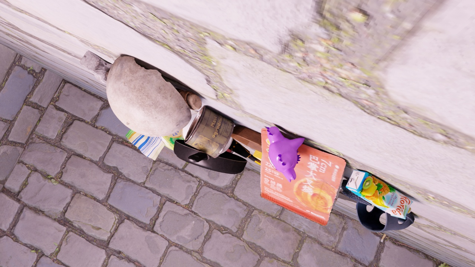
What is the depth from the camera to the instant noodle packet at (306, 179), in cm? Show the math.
Edges: (260, 162), (338, 193)
Physical span across the line of sight ~ 16.8 cm
Span in pixels = sqrt((338 - 260)**2 + (193 - 162)**2) = 84 px
Focal length ~ 340 px
Distance = focal length * physical span / span in pixels = 340 * 16.8 / 84 = 68.0 cm
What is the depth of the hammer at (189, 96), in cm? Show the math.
Edges: (80, 60), (200, 108)
Physical span across the line of sight ~ 26.8 cm
Span in pixels = sqrt((200 - 80)**2 + (108 - 60)**2) = 129 px
Distance = focal length * physical span / span in pixels = 340 * 26.8 / 129 = 70.6 cm
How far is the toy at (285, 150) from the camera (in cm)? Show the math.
Edges: (267, 127), (290, 181)
Physical span across the line of sight ~ 10.0 cm
Span in pixels = sqrt((290 - 267)**2 + (181 - 127)**2) = 59 px
Distance = focal length * physical span / span in pixels = 340 * 10.0 / 59 = 57.6 cm
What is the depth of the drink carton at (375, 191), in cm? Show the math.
Edges: (350, 177), (410, 211)
Physical span across the line of sight ~ 12.4 cm
Span in pixels = sqrt((410 - 350)**2 + (211 - 177)**2) = 69 px
Distance = focal length * physical span / span in pixels = 340 * 12.4 / 69 = 61.1 cm
